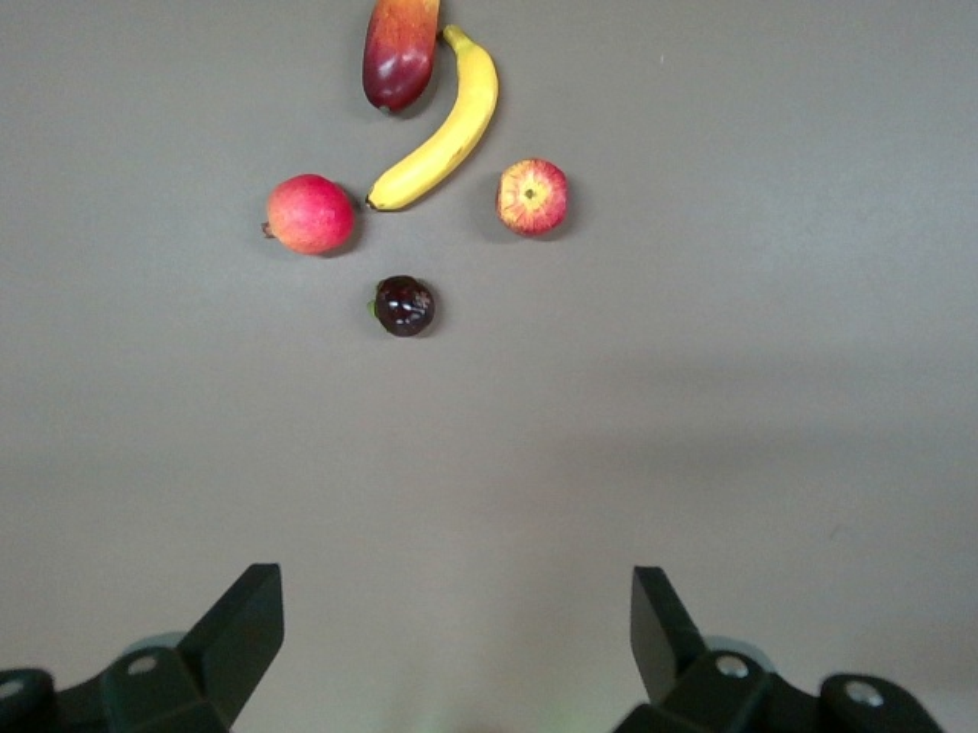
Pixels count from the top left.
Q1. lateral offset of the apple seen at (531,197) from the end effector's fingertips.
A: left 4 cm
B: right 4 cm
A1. B

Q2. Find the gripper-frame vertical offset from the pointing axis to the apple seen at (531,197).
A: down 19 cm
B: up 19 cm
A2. B

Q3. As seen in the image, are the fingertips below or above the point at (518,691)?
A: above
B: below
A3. A

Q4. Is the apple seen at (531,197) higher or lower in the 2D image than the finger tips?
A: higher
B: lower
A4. A

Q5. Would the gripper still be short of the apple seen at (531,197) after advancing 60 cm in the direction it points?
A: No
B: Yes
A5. A

